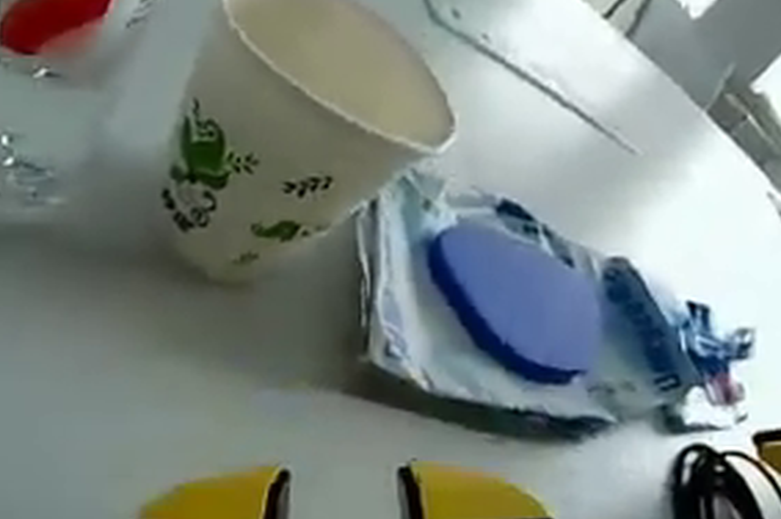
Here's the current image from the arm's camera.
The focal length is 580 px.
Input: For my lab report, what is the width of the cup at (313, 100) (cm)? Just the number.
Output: 8.4
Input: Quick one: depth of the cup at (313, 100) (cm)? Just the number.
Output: 12.6
